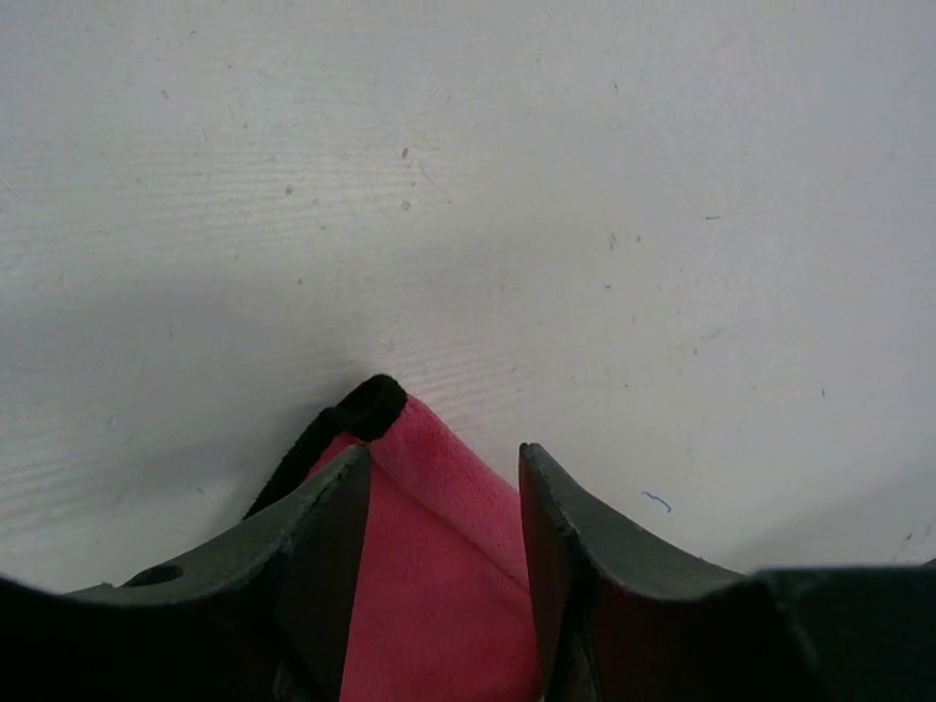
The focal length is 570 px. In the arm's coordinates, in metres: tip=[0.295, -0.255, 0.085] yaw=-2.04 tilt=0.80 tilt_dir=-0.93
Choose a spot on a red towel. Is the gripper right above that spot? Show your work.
Red towel: pixel (443, 613)
Spot straight below the gripper: (376, 399)
Offset right in the picture ≈ 0.026 m
Offset up in the picture ≈ -0.094 m
Picture right, in the arm's axes = (cos(yaw), sin(yaw)) = (cos(-2.04), sin(-2.04)) = (-0.452, -0.892)
Picture up, in the arm's axes = (-sin(yaw), cos(yaw)) = (0.892, -0.452)
Move = offset right × picture right + offset up × picture up = 0.026 × (-0.452, -0.892) + (-0.094) × (0.892, -0.452) = (-0.096, 0.019) m
New position = tip + move = (0.295, -0.255) + (-0.096, 0.019) = (0.199, -0.236) m
Distance to move = √((-0.096)² + 0.019²) = 0.098 m
Lined up (within 0.02 m)? 0.098 ≥ 0.02, so no
